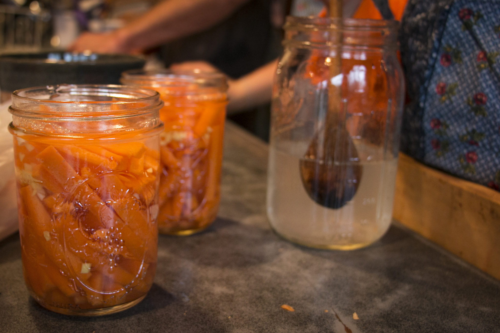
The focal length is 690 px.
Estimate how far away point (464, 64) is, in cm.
47.5
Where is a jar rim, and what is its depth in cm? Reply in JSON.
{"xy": [84, 101], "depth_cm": 41.3}
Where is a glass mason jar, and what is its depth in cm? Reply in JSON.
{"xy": [335, 133], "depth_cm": 47.2}
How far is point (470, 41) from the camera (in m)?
0.470
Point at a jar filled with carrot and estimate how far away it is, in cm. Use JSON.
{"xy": [87, 195], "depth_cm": 38.3}
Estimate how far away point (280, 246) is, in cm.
49.8
